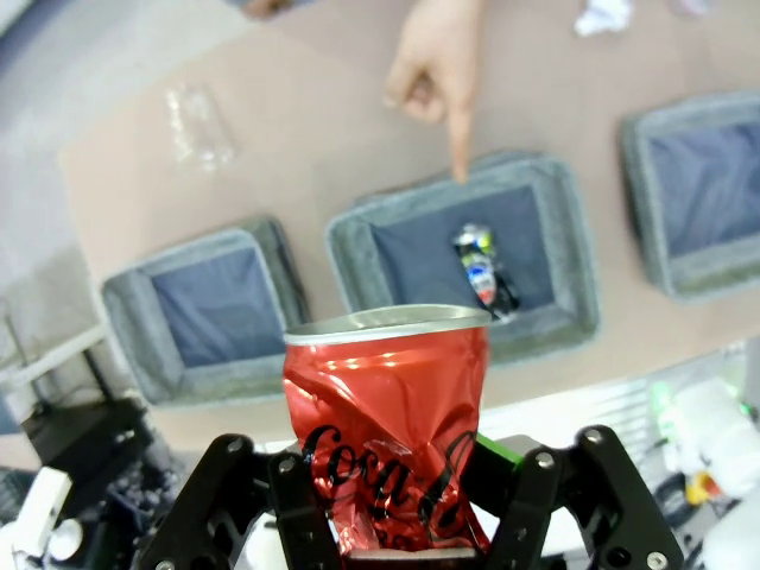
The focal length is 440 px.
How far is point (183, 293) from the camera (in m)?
0.622
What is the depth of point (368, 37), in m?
0.475
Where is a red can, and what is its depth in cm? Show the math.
Position in the image: (384, 382)
Edge pixels: (295, 429), (476, 429)
Apparent span = 476 − 295 = 181 px
Actual span ≈ 4.6 cm
Depth = focal length × actual span ÷ apparent span = 440 × 4.6 ÷ 181 = 11.2 cm
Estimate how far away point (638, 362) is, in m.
0.537
